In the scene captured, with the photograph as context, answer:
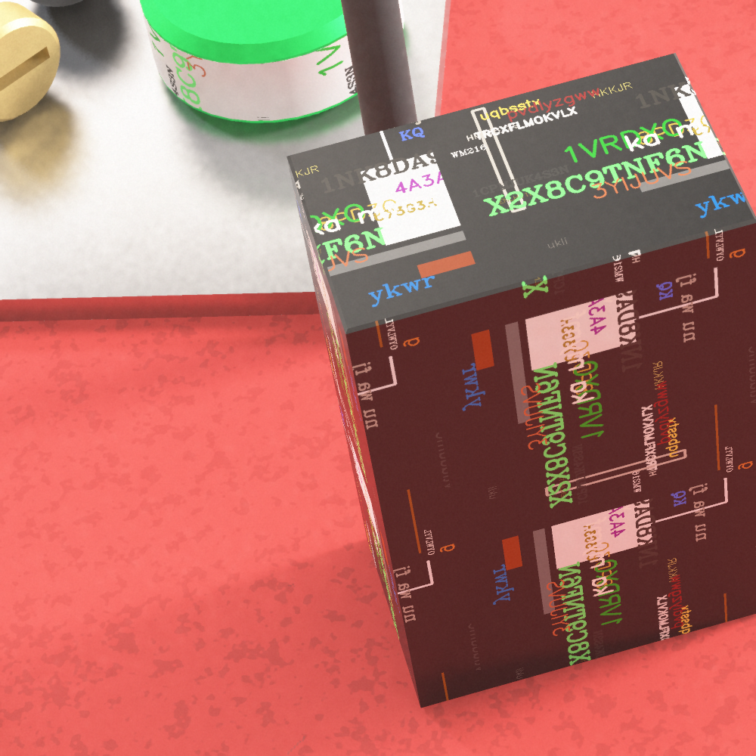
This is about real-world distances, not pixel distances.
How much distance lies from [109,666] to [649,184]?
0.226 metres

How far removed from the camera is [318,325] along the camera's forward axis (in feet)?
2.795

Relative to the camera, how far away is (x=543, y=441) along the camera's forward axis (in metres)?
0.683

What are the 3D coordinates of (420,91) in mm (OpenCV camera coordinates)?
(14, -94, 900)

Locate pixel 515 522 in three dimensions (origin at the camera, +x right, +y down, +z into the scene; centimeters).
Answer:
(3.5, 3.7, 70.4)

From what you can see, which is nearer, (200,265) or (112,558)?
(112,558)

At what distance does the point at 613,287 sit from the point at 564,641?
0.447 ft

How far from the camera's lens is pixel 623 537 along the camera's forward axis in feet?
2.360

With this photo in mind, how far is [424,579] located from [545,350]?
0.277 feet

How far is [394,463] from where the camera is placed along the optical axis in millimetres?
675

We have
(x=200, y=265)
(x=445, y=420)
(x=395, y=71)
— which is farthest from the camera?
(x=200, y=265)

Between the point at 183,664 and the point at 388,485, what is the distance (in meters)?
0.122

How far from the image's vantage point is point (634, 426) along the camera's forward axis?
27.06 inches

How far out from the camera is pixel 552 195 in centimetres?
65.7

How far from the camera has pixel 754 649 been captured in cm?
75.3

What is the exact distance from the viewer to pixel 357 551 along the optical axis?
2.599ft

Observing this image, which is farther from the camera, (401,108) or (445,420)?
(401,108)

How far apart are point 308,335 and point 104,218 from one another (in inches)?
3.22

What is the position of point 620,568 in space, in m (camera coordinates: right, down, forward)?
(0.064, 0.051, 0.729)

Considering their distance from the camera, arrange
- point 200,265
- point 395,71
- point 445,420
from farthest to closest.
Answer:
1. point 200,265
2. point 395,71
3. point 445,420

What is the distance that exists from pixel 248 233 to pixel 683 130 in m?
0.233

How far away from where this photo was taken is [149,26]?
0.894m
